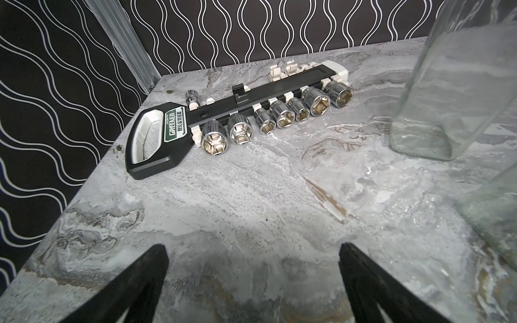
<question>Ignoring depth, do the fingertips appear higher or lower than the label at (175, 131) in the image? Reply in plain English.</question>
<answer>The fingertips are lower in the image.</answer>
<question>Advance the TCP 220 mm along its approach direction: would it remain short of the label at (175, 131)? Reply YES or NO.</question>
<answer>NO</answer>
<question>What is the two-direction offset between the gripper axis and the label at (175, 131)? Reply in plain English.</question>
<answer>105 mm left and 3 mm up in the tool frame.</answer>
